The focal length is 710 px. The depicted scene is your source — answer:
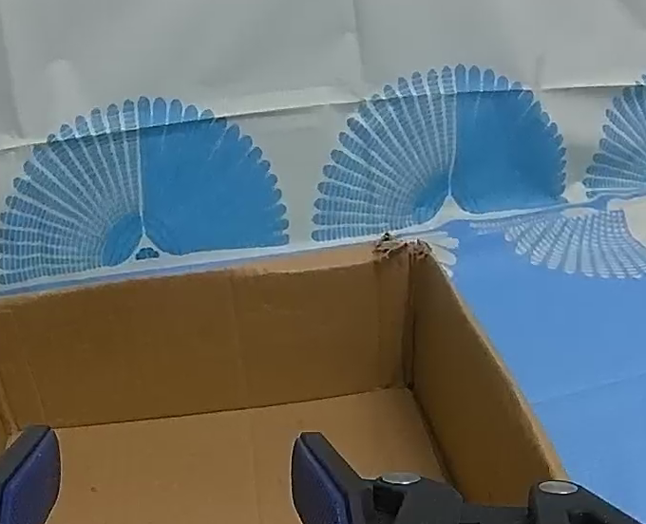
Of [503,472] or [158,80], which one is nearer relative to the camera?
[503,472]

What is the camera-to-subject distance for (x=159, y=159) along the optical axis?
24.50 inches

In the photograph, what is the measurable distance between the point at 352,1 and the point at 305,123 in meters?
0.124

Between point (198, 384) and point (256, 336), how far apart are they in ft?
0.163

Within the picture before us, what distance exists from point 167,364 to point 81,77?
31.0cm

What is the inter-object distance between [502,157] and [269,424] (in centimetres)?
39.2

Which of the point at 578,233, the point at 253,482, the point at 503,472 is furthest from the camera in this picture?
the point at 578,233

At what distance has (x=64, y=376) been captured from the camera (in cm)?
41.3

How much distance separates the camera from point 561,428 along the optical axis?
0.432 meters

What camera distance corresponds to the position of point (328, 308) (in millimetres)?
415

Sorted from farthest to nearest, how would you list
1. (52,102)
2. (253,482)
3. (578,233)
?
(578,233) → (52,102) → (253,482)

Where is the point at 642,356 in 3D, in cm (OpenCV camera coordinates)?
(24.0, 6.7, 48.5)

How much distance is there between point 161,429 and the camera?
1.403 feet

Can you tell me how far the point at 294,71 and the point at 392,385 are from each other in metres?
0.320

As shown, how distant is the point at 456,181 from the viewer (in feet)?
2.258

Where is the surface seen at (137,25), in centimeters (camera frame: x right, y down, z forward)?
(-15.9, -21.3, 59.1)

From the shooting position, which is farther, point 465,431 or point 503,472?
point 465,431

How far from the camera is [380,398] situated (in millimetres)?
439

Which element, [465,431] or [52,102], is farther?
[52,102]

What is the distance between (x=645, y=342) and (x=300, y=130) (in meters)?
0.353

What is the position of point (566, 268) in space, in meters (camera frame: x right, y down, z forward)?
(0.215, 0.004, 0.597)

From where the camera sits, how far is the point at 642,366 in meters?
0.473

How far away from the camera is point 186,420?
0.434 m
